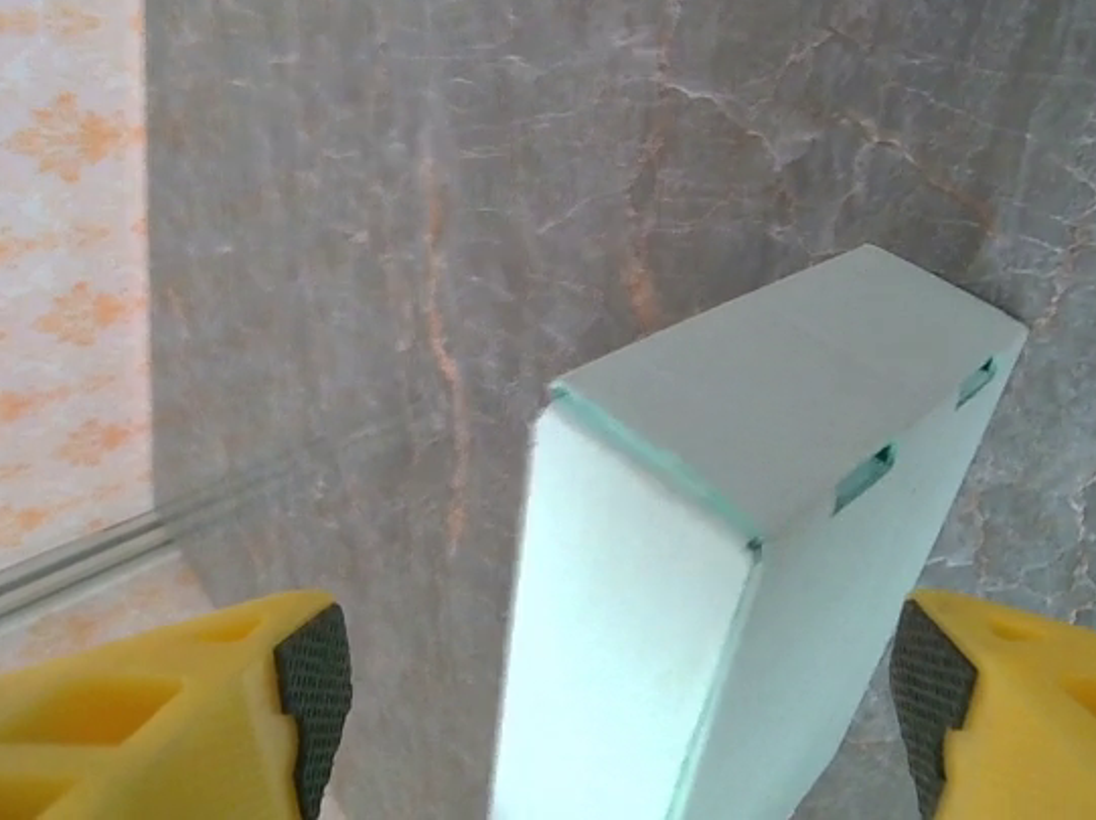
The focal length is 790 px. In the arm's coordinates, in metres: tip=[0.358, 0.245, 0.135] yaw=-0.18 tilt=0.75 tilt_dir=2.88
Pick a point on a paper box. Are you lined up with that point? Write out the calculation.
Paper box: pixel (744, 480)
Going straight down, the gripper lands at: (709, 554)
Offset right in the image ≈ 0.000 m
Offset up in the image ≈ 0.008 m
Image right, in the arm's axes = (cos(yaw), sin(yaw)) = (cos(-0.18), sin(-0.18)) = (0.984, -0.179)
Image up, in the arm's axes = (-sin(yaw), cos(yaw)) = (0.179, 0.984)
Move = offset right * image right + offset up * image up = 0.000 * (0.984, -0.179) + 0.008 * (0.179, 0.984) = (0.001, 0.008) m
Target = tip + move = (0.358, 0.245) + (0.001, 0.008) = (0.359, 0.253) m
Distance to move = sqrt(0.001^2 + 0.008^2) = 0.008 m
Lined up (within 0.02 m)? 0.008 < 0.02, so yes
